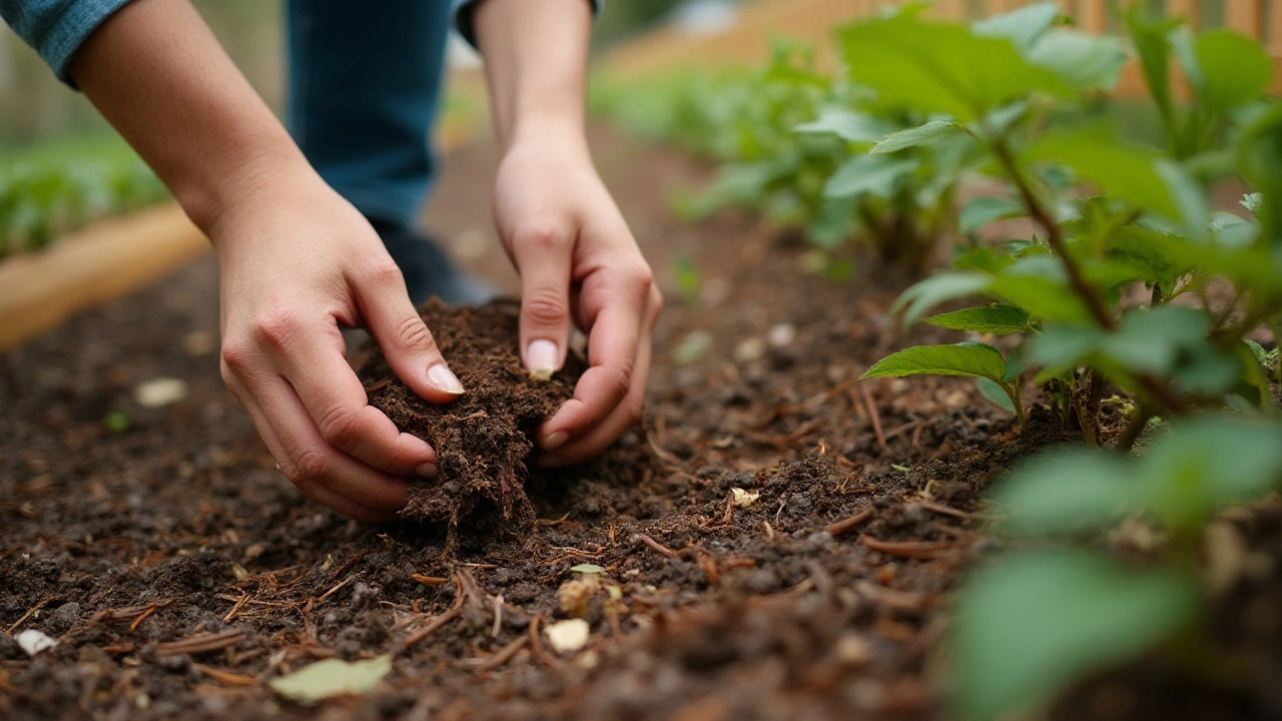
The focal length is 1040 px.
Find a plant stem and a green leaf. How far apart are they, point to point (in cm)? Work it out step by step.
Plant stem: at (1075, 270), depth: about 41.8 cm
Green leaf: at (938, 67), depth: about 41.2 cm
Offset across the image: about 9.8 cm
Depth offset = 41.8 - 41.2 = 0.6 cm
Total distance = sqrt(offset across the image^2 + depth offset^2) = sqrt(9.8^2 + 0.6^2) = 9.8 cm
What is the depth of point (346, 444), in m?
0.567
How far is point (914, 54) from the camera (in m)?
0.410
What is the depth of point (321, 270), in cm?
58.8
